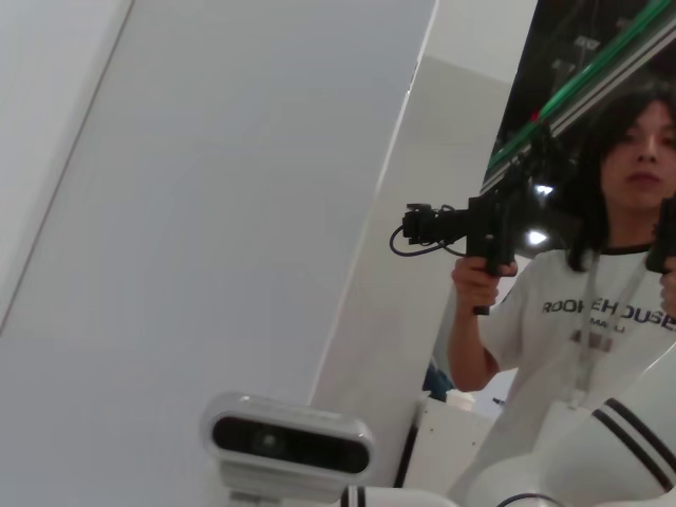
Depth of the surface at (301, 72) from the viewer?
83.5 cm.
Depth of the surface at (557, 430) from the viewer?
97.6 cm.
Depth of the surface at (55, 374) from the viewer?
76.3 cm.
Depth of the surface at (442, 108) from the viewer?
188.3 cm.
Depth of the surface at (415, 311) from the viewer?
179.0 cm.
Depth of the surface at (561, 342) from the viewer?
103.6 cm.
